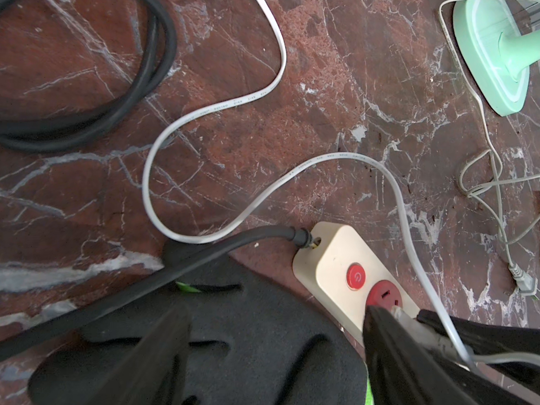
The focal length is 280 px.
> Viewing the camera frame through a mirror by mistake, on which side of the gripper would the power strip at <337, 268> seem to be, right or left?
left
> If the arm drove the camera straight at either of the small plug at <524, 280> or the power strip at <337, 268> at the same speed, which would leave less time to stop before impact?
the power strip
> A horizontal line sweeps up the photo from the bottom edge. Which of the power strip at <337, 268> or the black glove at <274, 359> does it touch first?
the black glove
> If the image is turned a quarter turn clockwise, does the small plug at <524, 280> end up lower or higher than the power strip at <337, 268>?
lower
> Which half of the frame is the better place to drop a tool that must not touch the small plug at <524, 280>, left or right?
left
